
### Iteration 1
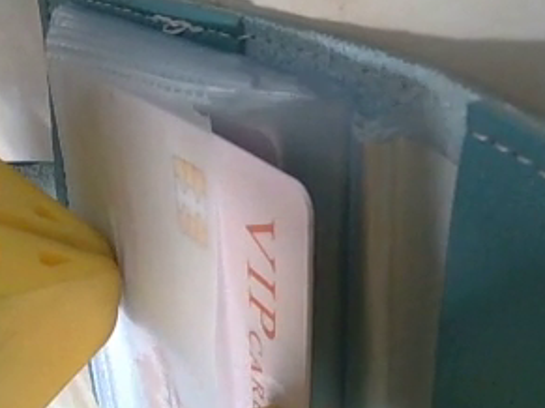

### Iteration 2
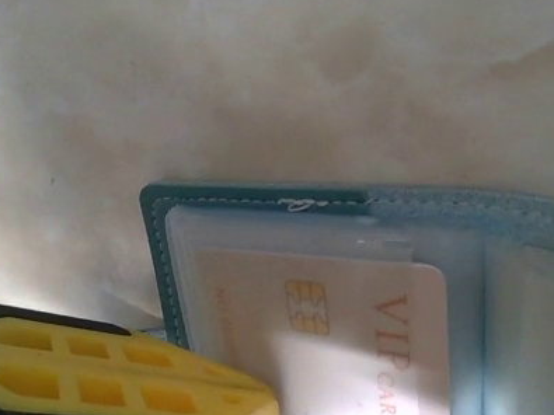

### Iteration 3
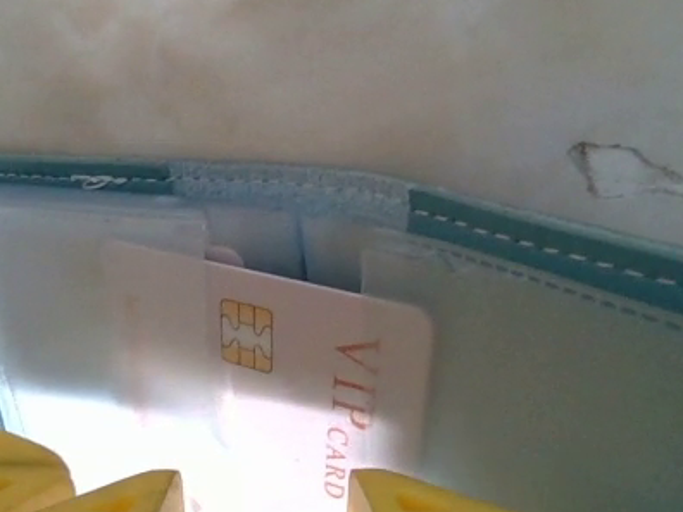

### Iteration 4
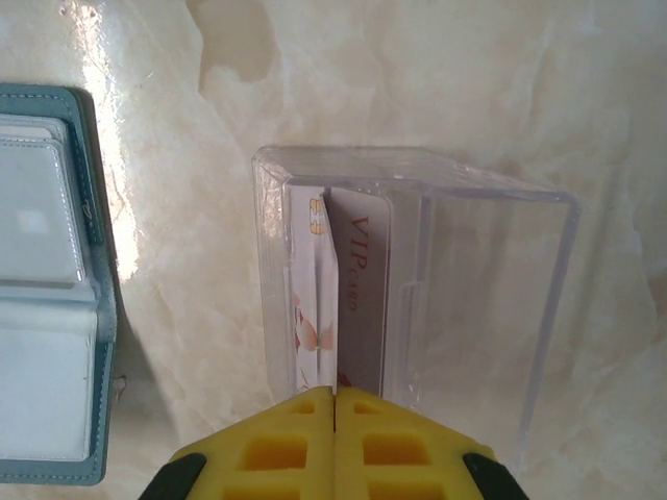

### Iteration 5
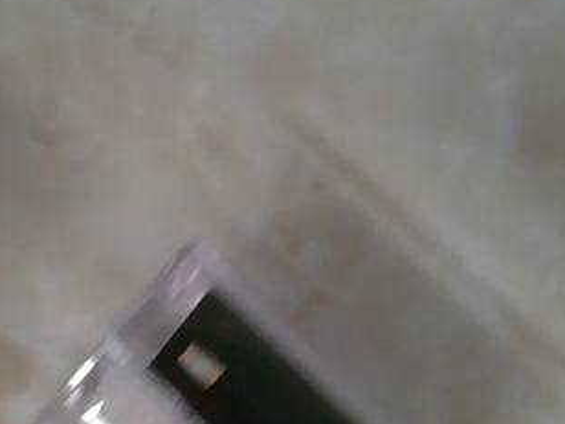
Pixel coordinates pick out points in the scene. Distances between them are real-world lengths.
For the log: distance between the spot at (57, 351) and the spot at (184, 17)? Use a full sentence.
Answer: Going straight from the spot at (57, 351) to the spot at (184, 17) covers 114 mm.
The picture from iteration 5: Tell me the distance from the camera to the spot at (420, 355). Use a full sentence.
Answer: The camera sees the spot at (420, 355) at a depth of 223 mm.
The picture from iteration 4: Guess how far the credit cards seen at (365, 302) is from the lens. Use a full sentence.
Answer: The range from the camera to the credit cards seen at (365, 302) is 123 mm.
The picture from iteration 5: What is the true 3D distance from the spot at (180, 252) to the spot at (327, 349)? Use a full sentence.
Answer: The distance of the spot at (180, 252) from the spot at (327, 349) is about 55 mm.
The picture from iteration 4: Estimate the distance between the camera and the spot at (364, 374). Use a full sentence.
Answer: Along the camera's viewing axis, the spot at (364, 374) is 128 mm out.
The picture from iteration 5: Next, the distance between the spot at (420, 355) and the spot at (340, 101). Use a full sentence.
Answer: The real-world distance between the spot at (420, 355) and the spot at (340, 101) is approximately 82 mm.
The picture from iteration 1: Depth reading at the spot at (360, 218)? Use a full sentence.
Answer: The estimated depth of the spot at (360, 218) from the camera is 88 mm.
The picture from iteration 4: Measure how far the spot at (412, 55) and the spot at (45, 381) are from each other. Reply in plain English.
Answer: Straight-line distance, the spot at (412, 55) to the spot at (45, 381): 190 mm.
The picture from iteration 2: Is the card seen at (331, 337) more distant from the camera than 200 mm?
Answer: No.
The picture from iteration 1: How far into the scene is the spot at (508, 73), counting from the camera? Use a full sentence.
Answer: In camera coordinates, the spot at (508, 73) has a depth of 74 mm.
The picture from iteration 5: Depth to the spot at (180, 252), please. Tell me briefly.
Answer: The spot at (180, 252) sits 226 mm from the camera.
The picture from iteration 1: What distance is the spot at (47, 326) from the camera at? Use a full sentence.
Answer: The distance between the lens and the spot at (47, 326) is 113 mm.
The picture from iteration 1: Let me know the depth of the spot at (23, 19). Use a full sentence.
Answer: Looking through the camera, the spot at (23, 19) is about 156 mm away.
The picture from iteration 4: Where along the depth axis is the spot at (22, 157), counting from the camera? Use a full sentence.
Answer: From where the picture was taken, the spot at (22, 157) is about 140 mm away.
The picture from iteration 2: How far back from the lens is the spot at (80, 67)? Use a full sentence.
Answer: In camera coordinates, the spot at (80, 67) has a depth of 137 mm.
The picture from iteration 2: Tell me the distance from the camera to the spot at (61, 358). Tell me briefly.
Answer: The depth at the spot at (61, 358) is 99 mm.
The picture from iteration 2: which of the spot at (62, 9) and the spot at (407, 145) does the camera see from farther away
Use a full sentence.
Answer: Between the spot at (62, 9) and the spot at (407, 145), the one lying at greater depth is the spot at (62, 9).
